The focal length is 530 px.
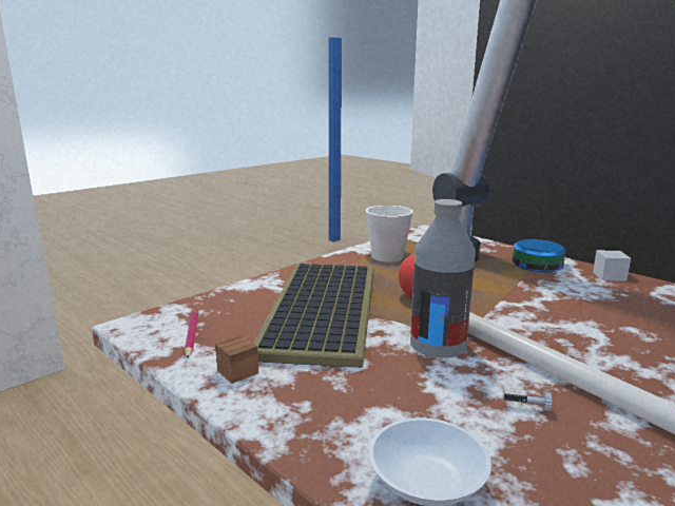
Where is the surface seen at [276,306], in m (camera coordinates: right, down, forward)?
(-0.082, 0.072, 0.714)

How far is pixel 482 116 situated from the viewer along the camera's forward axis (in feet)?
2.675

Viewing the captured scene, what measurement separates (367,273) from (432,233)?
261 millimetres

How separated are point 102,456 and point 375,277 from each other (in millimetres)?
1029

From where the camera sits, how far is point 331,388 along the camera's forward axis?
552mm

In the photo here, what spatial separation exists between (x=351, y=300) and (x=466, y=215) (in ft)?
0.986

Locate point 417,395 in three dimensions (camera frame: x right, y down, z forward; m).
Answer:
(0.082, 0.146, 0.539)

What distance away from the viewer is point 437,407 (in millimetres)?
520

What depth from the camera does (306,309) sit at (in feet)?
2.288

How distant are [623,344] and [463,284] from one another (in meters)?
0.232

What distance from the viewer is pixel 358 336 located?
63.0 centimetres

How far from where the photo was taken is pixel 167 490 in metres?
1.307

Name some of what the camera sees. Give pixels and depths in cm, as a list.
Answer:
- cube (236, 358): 55.5 cm
- pencil (191, 333): 64.8 cm
- block (612, 266): 84.1 cm
- bolt (533, 401): 51.2 cm

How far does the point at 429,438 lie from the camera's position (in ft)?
1.493

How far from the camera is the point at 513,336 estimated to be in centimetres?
60.9
